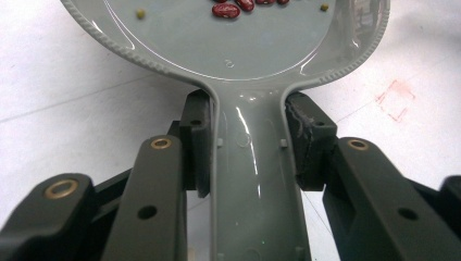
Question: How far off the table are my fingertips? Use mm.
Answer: The tips are 49 mm up.

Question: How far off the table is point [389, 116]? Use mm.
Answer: Its height is 0 mm.

